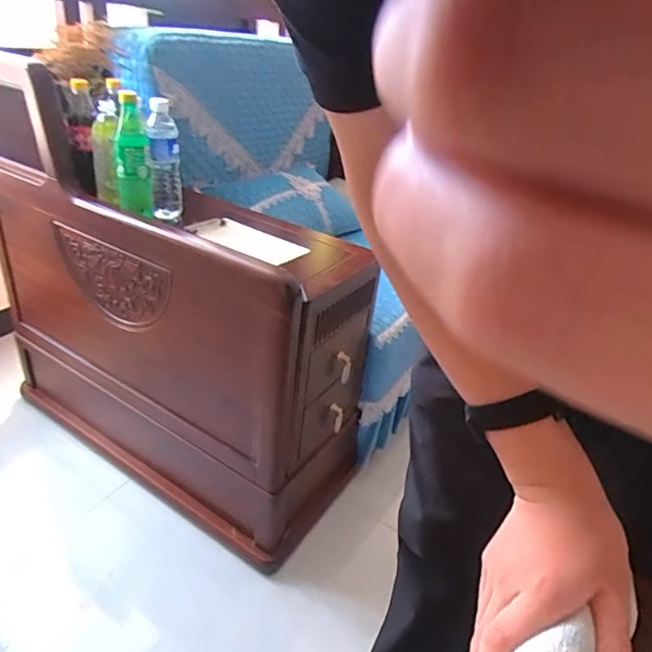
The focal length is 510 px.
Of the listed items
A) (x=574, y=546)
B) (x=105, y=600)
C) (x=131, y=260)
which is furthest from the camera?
(x=105, y=600)

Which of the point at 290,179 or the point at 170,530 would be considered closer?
the point at 170,530

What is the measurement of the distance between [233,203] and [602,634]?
4.231 ft

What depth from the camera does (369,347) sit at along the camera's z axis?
112.4cm

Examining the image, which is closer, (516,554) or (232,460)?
(516,554)

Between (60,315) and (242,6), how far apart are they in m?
1.09

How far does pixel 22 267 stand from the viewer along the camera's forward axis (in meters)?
1.23

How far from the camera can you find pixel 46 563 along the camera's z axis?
207.8cm

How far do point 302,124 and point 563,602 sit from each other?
153.2 centimetres

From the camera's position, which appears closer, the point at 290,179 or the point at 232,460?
the point at 232,460

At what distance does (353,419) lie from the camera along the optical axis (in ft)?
3.98

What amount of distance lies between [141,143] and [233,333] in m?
0.39

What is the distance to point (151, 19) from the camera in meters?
1.25

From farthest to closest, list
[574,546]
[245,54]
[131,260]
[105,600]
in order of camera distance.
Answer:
[245,54] → [105,600] → [131,260] → [574,546]

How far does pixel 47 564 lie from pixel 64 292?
136.5cm

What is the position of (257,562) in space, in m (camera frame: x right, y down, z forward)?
(-0.148, 0.508, 1.097)

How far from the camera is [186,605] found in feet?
3.82

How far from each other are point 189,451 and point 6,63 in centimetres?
93.4

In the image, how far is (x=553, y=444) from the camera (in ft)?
1.23

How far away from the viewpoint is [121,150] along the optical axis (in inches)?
35.18

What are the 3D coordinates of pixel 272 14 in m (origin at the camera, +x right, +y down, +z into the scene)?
(-0.177, -1.037, 1.671)

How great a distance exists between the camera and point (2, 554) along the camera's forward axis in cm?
184.4

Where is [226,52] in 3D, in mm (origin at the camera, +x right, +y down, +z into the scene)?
(-261, -717, 1313)
